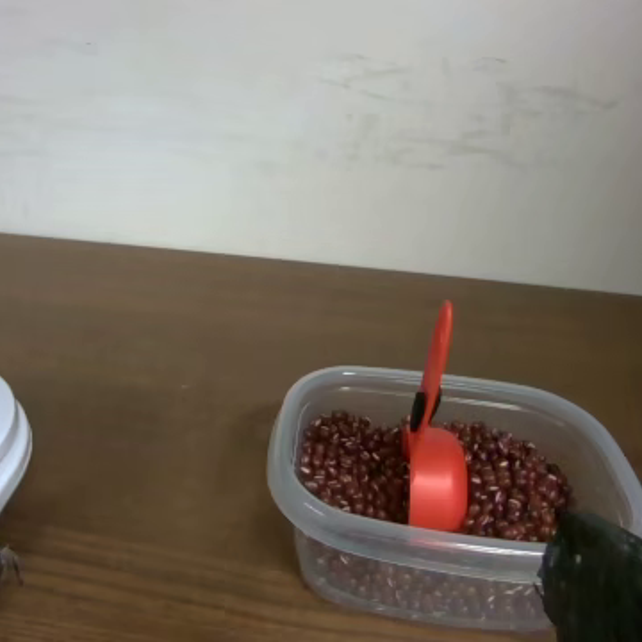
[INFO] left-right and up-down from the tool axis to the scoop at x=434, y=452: Right 2.9 inches; down 3.9 inches.
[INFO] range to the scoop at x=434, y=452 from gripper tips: 7.7 inches.
